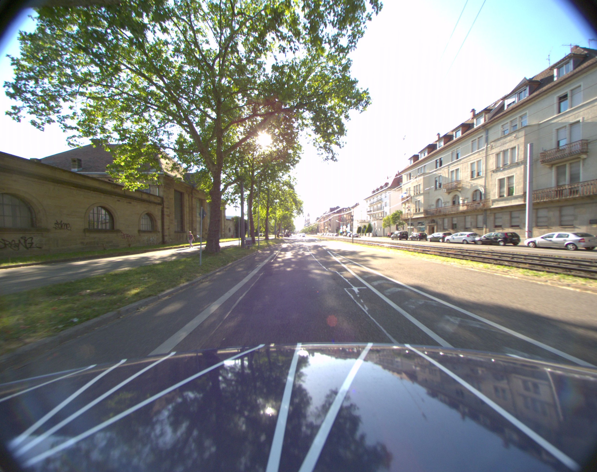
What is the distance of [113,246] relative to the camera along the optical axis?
1711 centimetres

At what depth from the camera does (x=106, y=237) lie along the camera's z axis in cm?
1649

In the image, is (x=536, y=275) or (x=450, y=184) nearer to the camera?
(x=536, y=275)

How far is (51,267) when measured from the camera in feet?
31.0

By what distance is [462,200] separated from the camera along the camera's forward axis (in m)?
32.1

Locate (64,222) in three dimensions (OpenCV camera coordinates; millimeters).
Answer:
(-15115, -1012, 13456)

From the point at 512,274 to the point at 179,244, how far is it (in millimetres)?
25432

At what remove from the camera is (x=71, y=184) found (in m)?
13.9

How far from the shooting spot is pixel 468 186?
3093 centimetres

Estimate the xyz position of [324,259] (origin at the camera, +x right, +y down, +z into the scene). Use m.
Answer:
(1.57, 1.34, 13.39)

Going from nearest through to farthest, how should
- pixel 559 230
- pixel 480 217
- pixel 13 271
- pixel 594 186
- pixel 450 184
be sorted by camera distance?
pixel 13 271 < pixel 594 186 < pixel 559 230 < pixel 480 217 < pixel 450 184

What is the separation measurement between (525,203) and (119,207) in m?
40.1

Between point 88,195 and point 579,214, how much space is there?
4076 centimetres

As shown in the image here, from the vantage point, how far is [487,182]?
27.9m

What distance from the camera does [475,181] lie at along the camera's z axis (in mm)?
29800

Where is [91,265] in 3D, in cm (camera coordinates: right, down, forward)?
(-1027, 131, 1033)

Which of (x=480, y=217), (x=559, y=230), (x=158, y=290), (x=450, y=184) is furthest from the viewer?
(x=450, y=184)

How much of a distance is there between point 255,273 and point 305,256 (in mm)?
6218

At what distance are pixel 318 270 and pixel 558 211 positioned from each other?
2714cm

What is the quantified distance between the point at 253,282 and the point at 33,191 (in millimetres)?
14479

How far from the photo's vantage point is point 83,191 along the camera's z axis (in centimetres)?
1464

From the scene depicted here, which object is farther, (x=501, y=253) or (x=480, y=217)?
(x=480, y=217)

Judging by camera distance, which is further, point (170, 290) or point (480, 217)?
point (480, 217)
